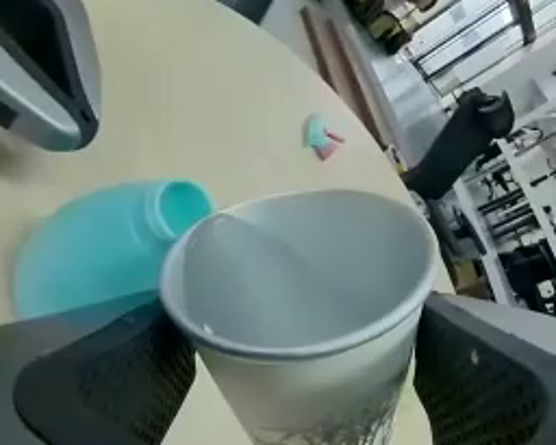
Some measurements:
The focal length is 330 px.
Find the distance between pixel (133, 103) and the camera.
Somewhere near 26.7 centimeters.
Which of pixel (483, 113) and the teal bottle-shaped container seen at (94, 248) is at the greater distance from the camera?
Pixel (483, 113), it's more distant.
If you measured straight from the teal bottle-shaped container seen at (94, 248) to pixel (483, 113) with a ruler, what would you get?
148.8 centimeters or so.
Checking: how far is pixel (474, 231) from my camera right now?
Close to 160.5 centimeters.
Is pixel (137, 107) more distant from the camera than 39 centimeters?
No
